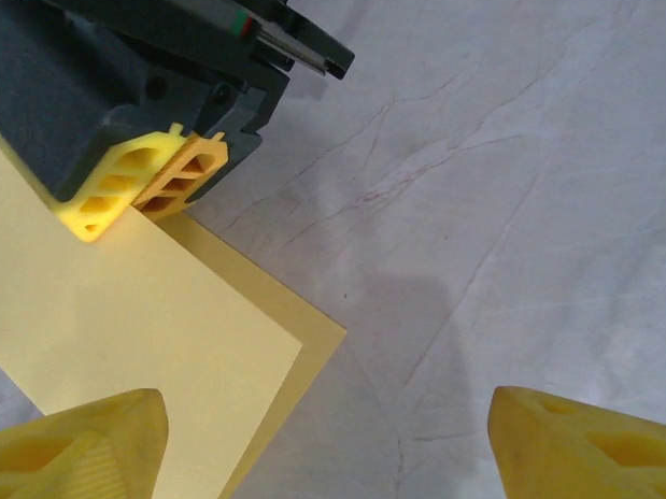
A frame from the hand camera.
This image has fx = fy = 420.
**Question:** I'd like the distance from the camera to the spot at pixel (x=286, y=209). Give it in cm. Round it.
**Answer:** Approximately 18 cm.

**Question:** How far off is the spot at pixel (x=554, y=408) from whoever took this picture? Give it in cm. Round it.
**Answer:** 8 cm, roughly.

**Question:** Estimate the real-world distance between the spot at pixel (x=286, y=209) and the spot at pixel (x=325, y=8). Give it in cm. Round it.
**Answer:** Estimated: 11 cm.

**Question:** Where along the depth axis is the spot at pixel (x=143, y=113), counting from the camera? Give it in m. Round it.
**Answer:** The depth is 0.10 m.

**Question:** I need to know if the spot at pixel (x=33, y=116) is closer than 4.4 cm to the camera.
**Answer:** No.

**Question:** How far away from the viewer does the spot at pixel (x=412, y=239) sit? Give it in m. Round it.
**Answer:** About 0.17 m from the camera.

